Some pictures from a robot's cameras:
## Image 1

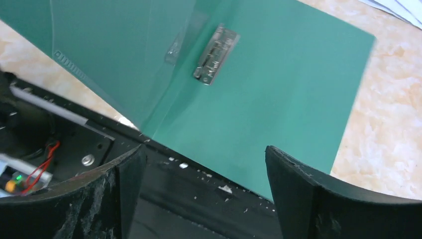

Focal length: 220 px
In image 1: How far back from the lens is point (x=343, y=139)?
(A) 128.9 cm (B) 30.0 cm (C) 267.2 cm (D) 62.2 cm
B
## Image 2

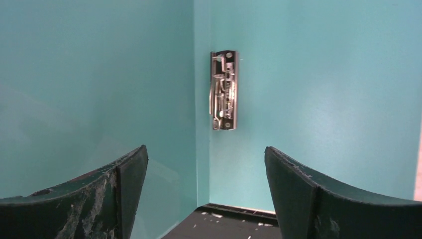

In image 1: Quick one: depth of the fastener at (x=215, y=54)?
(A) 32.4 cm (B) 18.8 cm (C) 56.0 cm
A
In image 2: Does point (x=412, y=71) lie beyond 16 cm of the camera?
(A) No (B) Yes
B
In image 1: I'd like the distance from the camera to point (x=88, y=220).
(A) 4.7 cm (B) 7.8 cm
B
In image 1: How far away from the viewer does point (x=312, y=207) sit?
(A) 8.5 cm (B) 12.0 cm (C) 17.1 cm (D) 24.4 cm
A
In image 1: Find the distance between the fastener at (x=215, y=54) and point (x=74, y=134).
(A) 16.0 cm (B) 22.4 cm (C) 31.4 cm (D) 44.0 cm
B
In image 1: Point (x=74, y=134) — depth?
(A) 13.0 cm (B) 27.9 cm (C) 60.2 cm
B
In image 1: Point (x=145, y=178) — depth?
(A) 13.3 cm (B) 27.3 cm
B
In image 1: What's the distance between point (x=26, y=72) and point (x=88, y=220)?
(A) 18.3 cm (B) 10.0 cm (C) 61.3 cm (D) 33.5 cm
D
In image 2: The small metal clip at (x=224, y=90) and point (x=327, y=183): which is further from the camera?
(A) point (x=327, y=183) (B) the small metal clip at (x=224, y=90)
B
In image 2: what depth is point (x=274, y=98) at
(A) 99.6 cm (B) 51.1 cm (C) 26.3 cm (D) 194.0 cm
C
